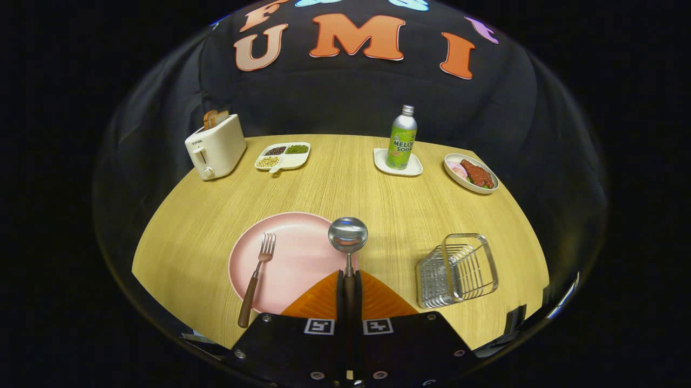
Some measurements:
> What's the camera's distance to the fork near <249, 297>? Reply in plain English.
Maybe 0.165 m.
> What's the camera's distance to the point at <238, 213>? Reply in plain English.
Maybe 0.325 m.
> What's the camera's distance to the wooden table near <345, 178>? Reply in plain English.
Maybe 0.426 m.
> What's the camera's distance to the point at <285, 195>? Reply in plain English.
Maybe 0.371 m.
> What's the camera's distance to the spoon near <348, 235>? Reply in plain English.
Maybe 0.156 m.
